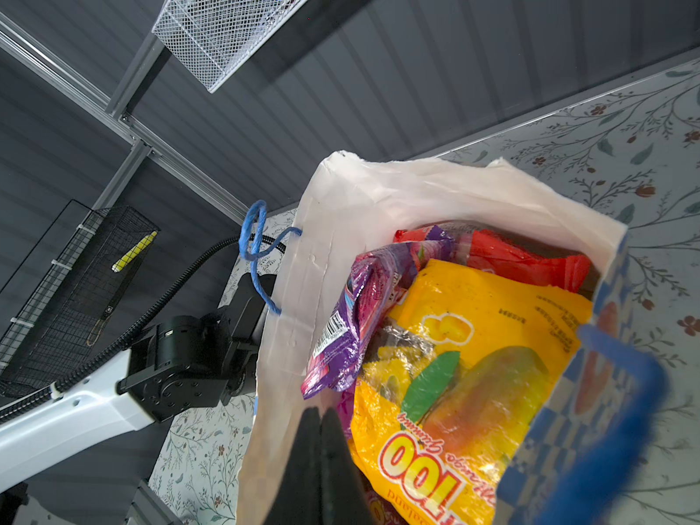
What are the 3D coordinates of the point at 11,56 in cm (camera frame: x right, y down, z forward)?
(-73.9, -42.2, 55.9)

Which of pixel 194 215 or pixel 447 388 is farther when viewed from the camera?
pixel 194 215

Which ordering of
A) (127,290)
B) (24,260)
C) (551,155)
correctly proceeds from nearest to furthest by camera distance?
(551,155)
(24,260)
(127,290)

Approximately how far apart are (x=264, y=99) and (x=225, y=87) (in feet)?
0.288

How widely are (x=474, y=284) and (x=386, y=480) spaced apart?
14.1 cm

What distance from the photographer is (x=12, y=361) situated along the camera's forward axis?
51.8 cm

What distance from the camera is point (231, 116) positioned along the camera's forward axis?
660mm

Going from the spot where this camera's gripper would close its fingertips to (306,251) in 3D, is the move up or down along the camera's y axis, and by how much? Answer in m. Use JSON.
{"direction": "up", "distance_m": 0.059}

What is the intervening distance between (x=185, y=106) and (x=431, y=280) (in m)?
0.718

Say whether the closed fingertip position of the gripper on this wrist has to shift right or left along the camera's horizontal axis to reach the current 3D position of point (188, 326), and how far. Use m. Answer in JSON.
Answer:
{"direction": "left", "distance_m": 0.148}

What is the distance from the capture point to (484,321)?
0.695ft

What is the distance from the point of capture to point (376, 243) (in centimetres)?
32.3

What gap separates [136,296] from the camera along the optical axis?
71.3 cm

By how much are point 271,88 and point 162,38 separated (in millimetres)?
215

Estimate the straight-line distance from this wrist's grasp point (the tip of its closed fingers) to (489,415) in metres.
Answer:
0.138

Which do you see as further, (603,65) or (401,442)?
(603,65)

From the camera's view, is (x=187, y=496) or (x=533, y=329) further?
(x=187, y=496)

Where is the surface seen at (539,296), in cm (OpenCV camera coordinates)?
(12.7, 2.1, 21.4)

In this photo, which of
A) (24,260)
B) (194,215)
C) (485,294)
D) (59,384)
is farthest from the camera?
(194,215)

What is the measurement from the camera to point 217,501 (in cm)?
52.1

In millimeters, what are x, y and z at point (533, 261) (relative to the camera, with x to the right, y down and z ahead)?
(140, -1, 244)

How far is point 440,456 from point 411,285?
112mm

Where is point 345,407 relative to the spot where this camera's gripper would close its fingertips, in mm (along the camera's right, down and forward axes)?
(6, 63, 151)

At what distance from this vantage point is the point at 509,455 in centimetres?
17.7

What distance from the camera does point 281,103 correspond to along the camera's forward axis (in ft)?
2.005

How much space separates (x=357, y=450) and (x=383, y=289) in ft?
0.373

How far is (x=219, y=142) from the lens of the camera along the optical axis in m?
0.741
